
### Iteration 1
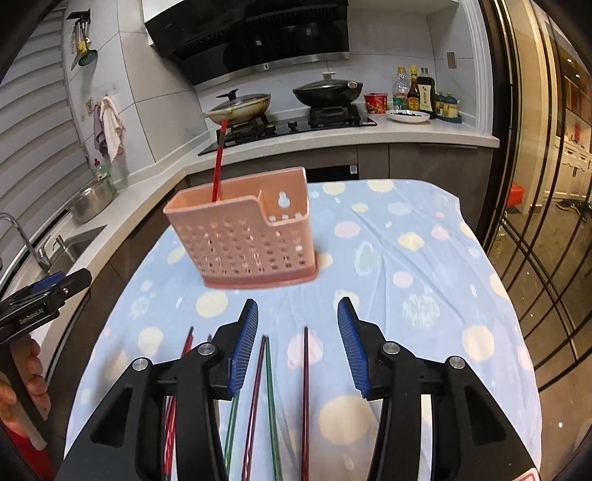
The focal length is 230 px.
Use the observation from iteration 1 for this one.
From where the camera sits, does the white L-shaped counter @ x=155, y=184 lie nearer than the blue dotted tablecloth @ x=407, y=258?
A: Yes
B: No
B
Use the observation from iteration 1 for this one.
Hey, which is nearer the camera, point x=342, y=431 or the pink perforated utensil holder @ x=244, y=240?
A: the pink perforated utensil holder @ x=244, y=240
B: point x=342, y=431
B

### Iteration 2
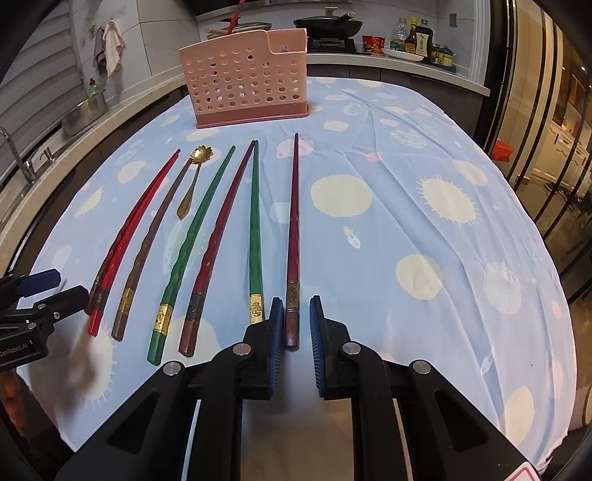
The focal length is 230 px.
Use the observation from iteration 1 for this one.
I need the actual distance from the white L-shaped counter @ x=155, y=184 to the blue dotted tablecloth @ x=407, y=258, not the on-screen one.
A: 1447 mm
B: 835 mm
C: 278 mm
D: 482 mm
B
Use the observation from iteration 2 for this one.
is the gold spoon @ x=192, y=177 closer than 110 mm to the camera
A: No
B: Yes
A

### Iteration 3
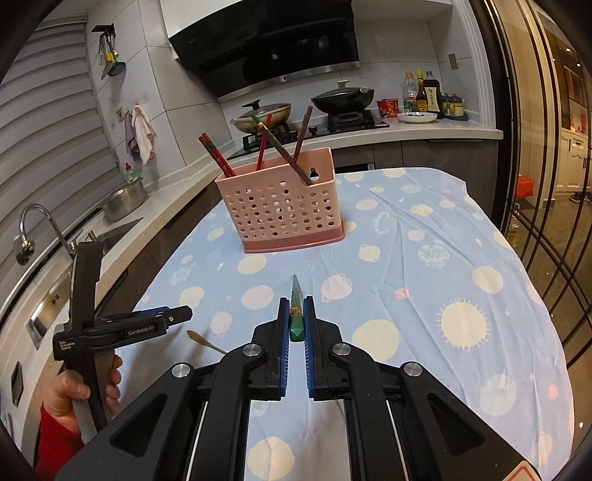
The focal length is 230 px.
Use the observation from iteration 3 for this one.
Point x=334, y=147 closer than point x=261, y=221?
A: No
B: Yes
A
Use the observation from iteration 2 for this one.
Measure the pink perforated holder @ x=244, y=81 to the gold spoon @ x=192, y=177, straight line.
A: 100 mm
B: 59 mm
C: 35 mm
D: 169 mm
D
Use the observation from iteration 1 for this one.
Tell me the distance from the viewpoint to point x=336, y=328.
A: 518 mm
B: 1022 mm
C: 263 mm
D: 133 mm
C
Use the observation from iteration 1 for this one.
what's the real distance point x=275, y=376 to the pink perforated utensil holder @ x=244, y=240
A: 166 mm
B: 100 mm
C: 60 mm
A
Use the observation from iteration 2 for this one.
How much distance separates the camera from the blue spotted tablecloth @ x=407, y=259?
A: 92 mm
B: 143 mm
B
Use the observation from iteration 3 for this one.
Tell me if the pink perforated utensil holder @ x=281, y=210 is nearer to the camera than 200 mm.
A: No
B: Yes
A
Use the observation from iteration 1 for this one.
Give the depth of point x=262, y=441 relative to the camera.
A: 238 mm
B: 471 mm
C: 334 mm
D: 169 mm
D
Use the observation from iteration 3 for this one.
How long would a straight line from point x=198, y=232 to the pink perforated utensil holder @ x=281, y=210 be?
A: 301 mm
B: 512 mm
A
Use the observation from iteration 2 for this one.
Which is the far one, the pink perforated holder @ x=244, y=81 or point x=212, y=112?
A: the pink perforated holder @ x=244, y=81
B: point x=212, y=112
B
